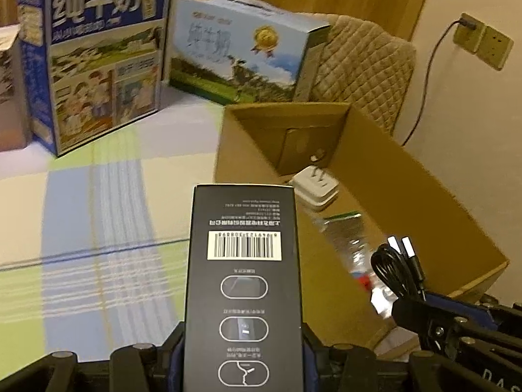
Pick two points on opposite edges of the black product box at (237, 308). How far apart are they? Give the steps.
Real size ≈ 4.0 cm
Edge pixels: (186, 308), (301, 308)
Apparent size = 301 - 186 = 115 px
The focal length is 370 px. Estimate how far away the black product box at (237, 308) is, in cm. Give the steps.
Distance = focal length × real size / apparent size = 370 × 4.0 / 115 = 12.9 cm
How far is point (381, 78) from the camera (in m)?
0.863
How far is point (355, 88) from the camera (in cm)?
85.8
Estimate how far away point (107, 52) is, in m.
0.465
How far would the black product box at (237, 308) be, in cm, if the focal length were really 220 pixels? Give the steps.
Distance = focal length × real size / apparent size = 220 × 4.0 / 115 = 7.7 cm
